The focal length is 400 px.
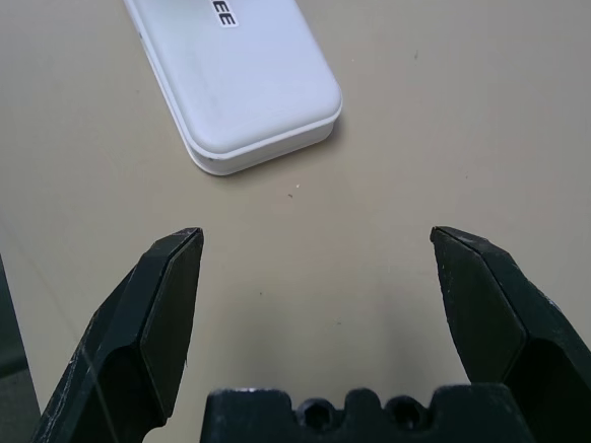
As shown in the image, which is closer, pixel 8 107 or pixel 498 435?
pixel 498 435

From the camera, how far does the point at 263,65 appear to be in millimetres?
210

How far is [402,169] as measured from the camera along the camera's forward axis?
0.236m

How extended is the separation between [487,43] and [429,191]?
0.121 metres

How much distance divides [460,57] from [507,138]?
6.2 centimetres

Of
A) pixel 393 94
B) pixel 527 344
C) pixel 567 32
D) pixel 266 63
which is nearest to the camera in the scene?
pixel 527 344

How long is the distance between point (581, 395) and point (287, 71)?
0.187 meters

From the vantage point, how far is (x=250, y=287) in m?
0.203

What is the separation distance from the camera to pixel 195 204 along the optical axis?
20.8cm

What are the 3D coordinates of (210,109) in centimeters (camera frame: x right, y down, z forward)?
(-4.2, -5.6, 19.8)

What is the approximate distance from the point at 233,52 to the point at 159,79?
0.042 meters

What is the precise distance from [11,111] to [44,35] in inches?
1.88

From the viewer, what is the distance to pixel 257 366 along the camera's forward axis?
0.635 ft

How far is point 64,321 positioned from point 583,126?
0.328 metres

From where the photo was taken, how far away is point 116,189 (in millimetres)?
202

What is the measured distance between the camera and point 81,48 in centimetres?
21.7

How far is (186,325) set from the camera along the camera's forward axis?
4.09 inches

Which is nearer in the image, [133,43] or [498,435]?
[498,435]

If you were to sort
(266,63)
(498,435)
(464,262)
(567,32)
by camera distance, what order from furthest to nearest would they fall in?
1. (567,32)
2. (266,63)
3. (464,262)
4. (498,435)

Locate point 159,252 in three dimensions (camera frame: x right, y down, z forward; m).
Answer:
(-0.034, 0.008, 0.099)

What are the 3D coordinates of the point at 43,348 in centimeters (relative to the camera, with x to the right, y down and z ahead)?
(-11.5, 5.8, 17.9)

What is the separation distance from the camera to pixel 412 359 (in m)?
0.208

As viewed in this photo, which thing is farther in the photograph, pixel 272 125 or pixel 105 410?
pixel 272 125
